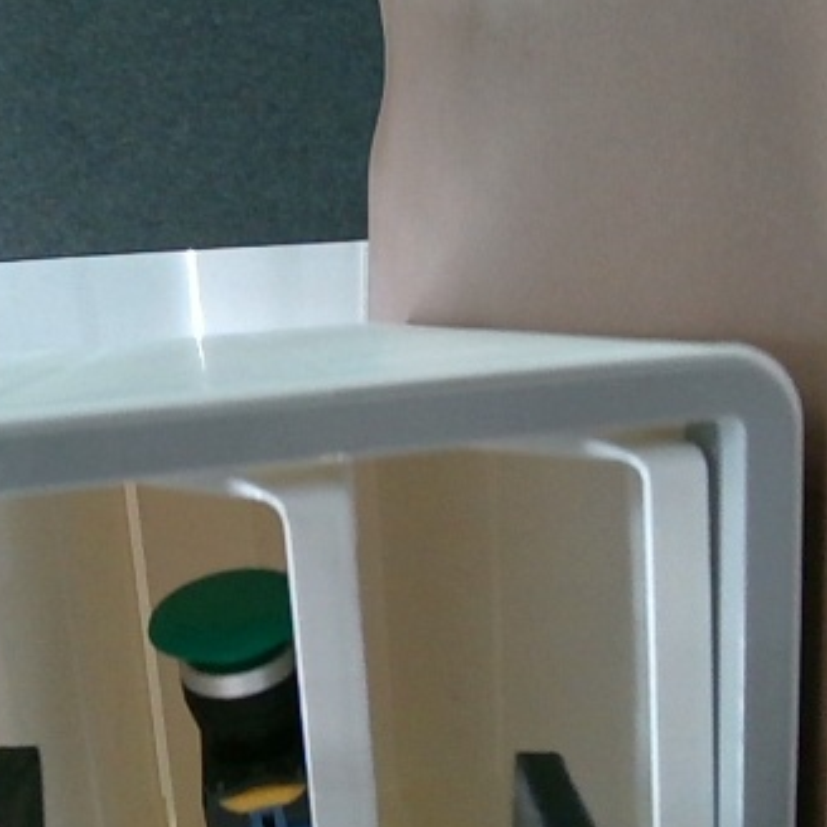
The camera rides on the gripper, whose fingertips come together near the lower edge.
How far across, left or right, is the green-capped button from the jaws, in millimetres? 14 millimeters left
Teleop check: in the wrist view, should I jog up or down to line up with the green-capped button, and how far, in millimetres? 17 millimeters up
